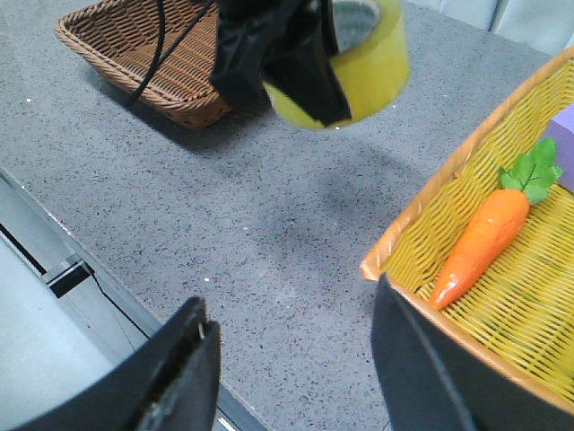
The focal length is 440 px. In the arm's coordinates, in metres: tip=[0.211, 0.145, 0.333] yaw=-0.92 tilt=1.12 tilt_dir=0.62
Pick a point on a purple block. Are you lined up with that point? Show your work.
Purple block: at (560, 126)
Spot straight below the gripper: below the image
Gap right in the image ~ 0.257 m
Gap up in the image ~ 0.276 m
Image right, in the arm's axes = (cos(yaw), sin(yaw)) = (cos(-0.92), sin(-0.92)) = (0.606, -0.796)
Image up, in the arm's axes = (-sin(yaw), cos(yaw)) = (0.796, 0.606)
Move = gap right * image right + gap up * image up = 0.257 * (0.606, -0.796) + 0.276 * (0.796, 0.606) = (0.375, -0.037) m
Goal = tip + move = (0.211, 0.145) + (0.375, -0.037) = (0.586, 0.108) m
Distance to move = sqrt(0.375**2 + (-0.037)**2) = 0.377 m
Lined up (within 0.02 m)? 0.377 >= 0.02, so no
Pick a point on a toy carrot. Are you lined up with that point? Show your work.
Toy carrot: at (499, 219)
Spot straight below the gripper: below the image
Gap right in the image ~ 0.181 m
Gap up in the image ~ 0.190 m
Image right, in the arm's axes = (cos(yaw), sin(yaw)) = (cos(-0.92), sin(-0.92)) = (0.606, -0.796)
Image up, in the arm's axes = (-sin(yaw), cos(yaw)) = (0.796, 0.606)
Move = gap right * image right + gap up * image up = 0.181 * (0.606, -0.796) + 0.190 * (0.796, 0.606) = (0.261, -0.029) m
Goal = tip + move = (0.211, 0.145) + (0.261, -0.029) = (0.472, 0.116) m
Distance to move = sqrt(0.261**2 + (-0.029)**2) = 0.263 m
Lined up (within 0.02 m)? 0.263 >= 0.02, so no
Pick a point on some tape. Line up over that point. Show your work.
Tape: at (371, 71)
Spot straight below the gripper: below the image
Gap right in the image ~ 0.056 m
Gap up in the image ~ 0.200 m
Image right, in the arm's axes = (cos(yaw), sin(yaw)) = (cos(-0.92), sin(-0.92)) = (0.606, -0.796)
Image up, in the arm's axes = (-sin(yaw), cos(yaw)) = (0.796, 0.606)
Move = gap right * image right + gap up * image up = 0.056 * (0.606, -0.796) + 0.200 * (0.796, 0.606) = (0.193, 0.077) m
Goal = tip + move = (0.211, 0.145) + (0.193, 0.077) = (0.404, 0.222) m
Distance to move = sqrt(0.193**2 + 0.077**2) = 0.208 m
Already lined up (within 0.02 m)? 0.208 >= 0.02, so no
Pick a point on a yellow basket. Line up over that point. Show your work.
Yellow basket: at (513, 321)
Spot straight below the gripper: below the image
Gap right in the image ~ 0.181 m
Gap up in the image ~ 0.117 m
Image right, in the arm's axes = (cos(yaw), sin(yaw)) = (cos(-0.92), sin(-0.92)) = (0.606, -0.796)
Image up, in the arm's axes = (-sin(yaw), cos(yaw)) = (0.796, 0.606)
Move = gap right * image right + gap up * image up = 0.181 * (0.606, -0.796) + 0.117 * (0.796, 0.606) = (0.203, -0.073) m
Goal = tip + move = (0.211, 0.145) + (0.203, -0.073) = (0.414, 0.072) m
Distance to move = sqrt(0.203**2 + (-0.073)**2) = 0.216 m
Already lined up (within 0.02 m)? 0.216 >= 0.02, so no
